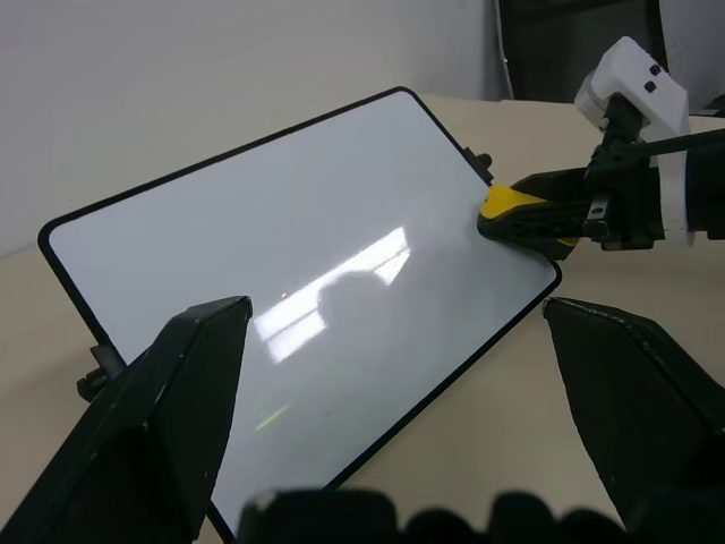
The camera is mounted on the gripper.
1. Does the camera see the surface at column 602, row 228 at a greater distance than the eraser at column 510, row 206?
No.
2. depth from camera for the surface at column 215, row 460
Approximately 7.9 centimeters.
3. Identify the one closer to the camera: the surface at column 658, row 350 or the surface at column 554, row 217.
The surface at column 658, row 350.
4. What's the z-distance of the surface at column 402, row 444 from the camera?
Approximately 25.9 centimeters.
